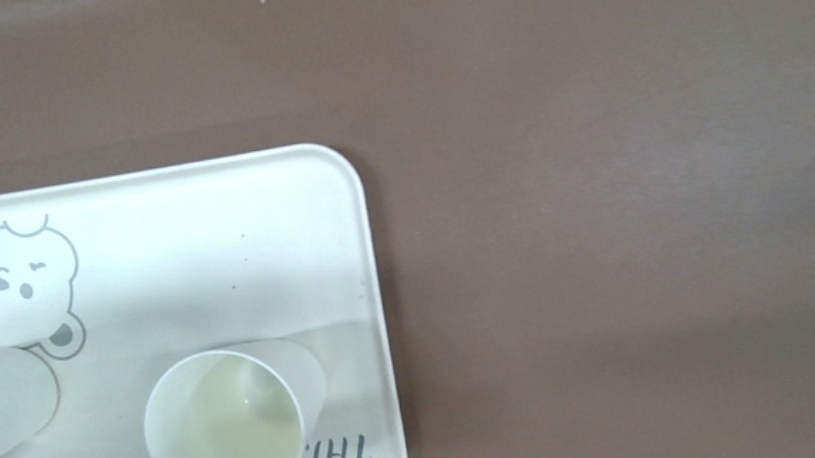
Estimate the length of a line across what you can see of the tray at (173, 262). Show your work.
Actual size ≈ 21.5 cm
Opposite edges: (48, 364), (383, 320)
Apparent size = sqrt((383 - 48)^2 + (364 - 320)^2) = 338 px
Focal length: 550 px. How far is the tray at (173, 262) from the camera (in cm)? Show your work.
Depth = focal length * actual size / apparent size = 550 * 21.5 / 338 = 35.0 cm
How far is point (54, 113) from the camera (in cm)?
32.7
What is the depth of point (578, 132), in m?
0.319
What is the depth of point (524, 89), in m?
0.317
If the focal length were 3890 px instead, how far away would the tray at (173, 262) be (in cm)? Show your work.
Depth = focal length * actual size / apparent size = 3890 * 21.5 / 338 = 247.4 cm
